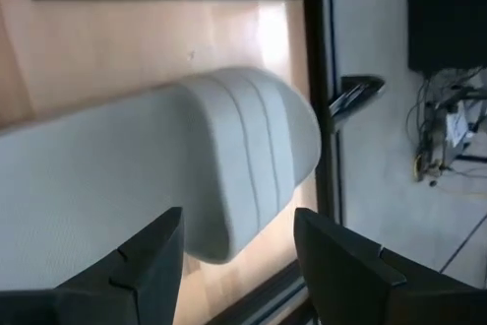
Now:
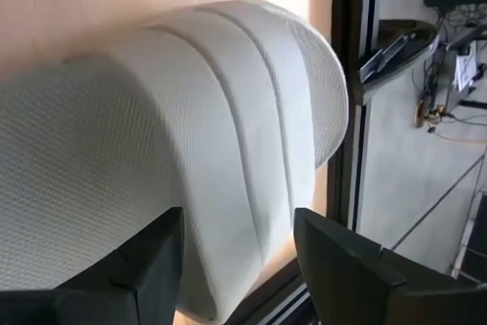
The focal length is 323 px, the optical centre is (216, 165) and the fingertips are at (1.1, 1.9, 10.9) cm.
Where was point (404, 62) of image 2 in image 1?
[366, 102]
